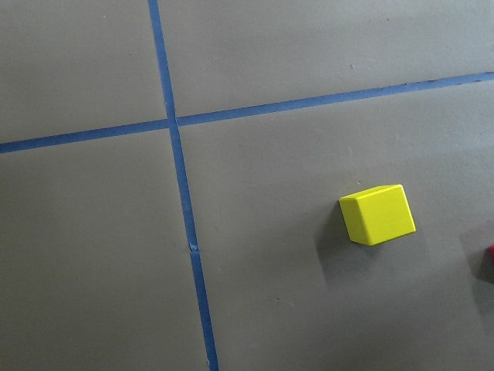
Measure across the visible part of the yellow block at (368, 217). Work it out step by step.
True size ≈ 6.7 cm
Endpoints: (345, 225), (408, 205)
Size in pixels = √((408 - 345)² + (225 - 205)²) = 66 px
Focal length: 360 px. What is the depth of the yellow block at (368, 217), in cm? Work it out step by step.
Distance = focal length × true size / size in pixels = 360 × 6.7 / 66 = 36.5 cm
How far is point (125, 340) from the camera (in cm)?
36.1
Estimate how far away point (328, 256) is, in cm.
38.8
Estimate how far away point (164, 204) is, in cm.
37.4
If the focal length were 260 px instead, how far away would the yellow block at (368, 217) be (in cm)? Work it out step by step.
Distance = focal length × true size / size in pixels = 260 × 6.7 / 66 = 26.4 cm
